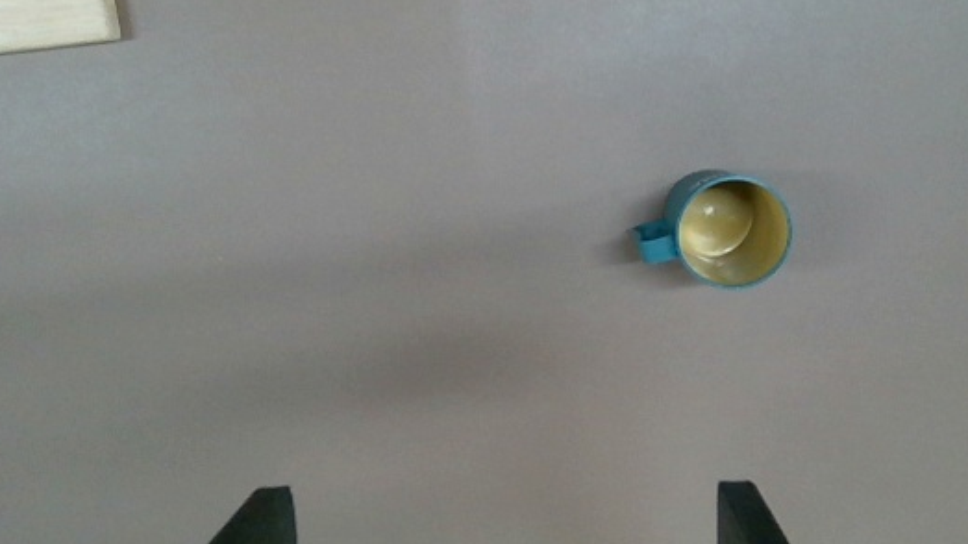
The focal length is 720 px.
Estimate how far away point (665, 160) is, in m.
0.59
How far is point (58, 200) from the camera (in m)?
0.60
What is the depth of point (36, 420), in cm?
63.7
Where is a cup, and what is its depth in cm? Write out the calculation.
Location: (724, 224)
Opposite edges: (698, 276), (733, 173)
Apparent span = √((733 - 698)² + (276 - 173)²) = 109 px
Actual span ≈ 9.1 cm
Distance = focal length × actual span / apparent span = 720 × 9.1 / 109 = 60.1 cm
